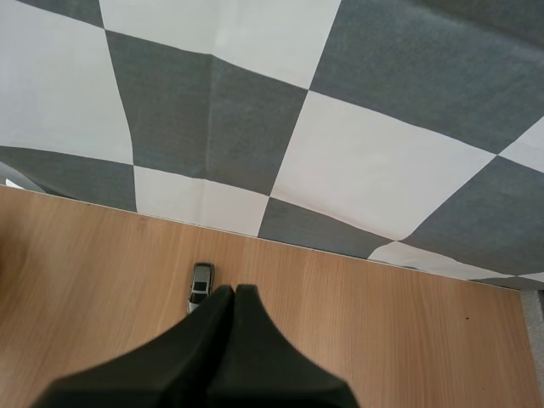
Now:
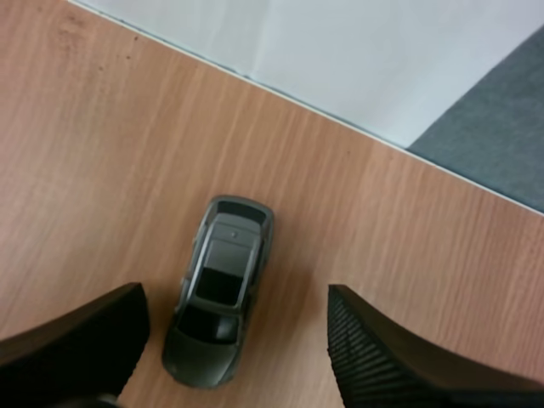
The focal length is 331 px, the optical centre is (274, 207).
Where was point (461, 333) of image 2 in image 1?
[288, 294]
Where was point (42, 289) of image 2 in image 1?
[145, 302]
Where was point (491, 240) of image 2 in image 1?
[293, 261]
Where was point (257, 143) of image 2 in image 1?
[205, 245]
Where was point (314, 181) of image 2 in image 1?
[226, 253]
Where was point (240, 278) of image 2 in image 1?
[205, 282]
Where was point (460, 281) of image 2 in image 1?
[284, 276]
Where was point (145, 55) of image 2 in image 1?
[166, 225]
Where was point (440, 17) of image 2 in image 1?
[242, 205]
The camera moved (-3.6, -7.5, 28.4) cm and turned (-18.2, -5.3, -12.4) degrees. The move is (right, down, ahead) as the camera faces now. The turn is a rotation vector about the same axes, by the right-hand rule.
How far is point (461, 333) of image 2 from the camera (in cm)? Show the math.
In image 1: (288, 294)
Lens distortion: small
With the camera's turn undone = (288, 294) rotated by (18.2, 5.3, 12.4) degrees = (311, 192)
Shift in x = 311 - 461 = -150 px
Pixels from centre = 311 - 274 = 37 px
Depth = (focal length * move right - pixels from centre * move ahead) / shift = (331 * (-3.6) - 37 * 28.4) / (-150) = (-1191.6 - 1050.8) / (-150) = -2242.4 / (-150) = 14.9 cm
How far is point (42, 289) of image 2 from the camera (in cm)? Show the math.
In image 1: (145, 302)
Lens distortion: small
With the camera's turn undone = (145, 302) rotated by (18.2, 5.3, 12.4) degrees = (177, 169)
Shift in x = 177 - 42 = 135 px
Pixels from centre = 177 - 274 = -97 px
Depth = (focal length * move right - pixels from centre * move ahead) / shift = (331 * (-3.6) - (-97) * 28.4) / 135 = (-1191.6 - (-2754.8)) / 135 = 1563.2 / 135 = 11.6 cm
